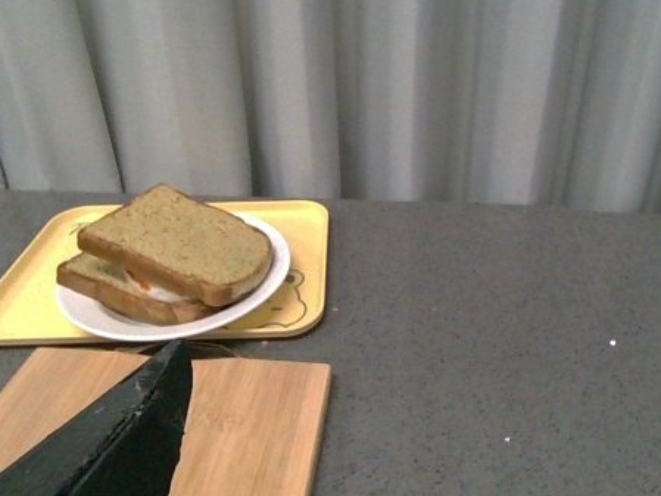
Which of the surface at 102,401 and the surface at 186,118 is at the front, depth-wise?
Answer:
surface at 102,401
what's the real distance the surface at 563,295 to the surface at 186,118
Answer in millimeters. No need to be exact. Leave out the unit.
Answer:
454
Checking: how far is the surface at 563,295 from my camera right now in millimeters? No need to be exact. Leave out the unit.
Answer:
548
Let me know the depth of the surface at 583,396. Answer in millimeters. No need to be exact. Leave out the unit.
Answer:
441
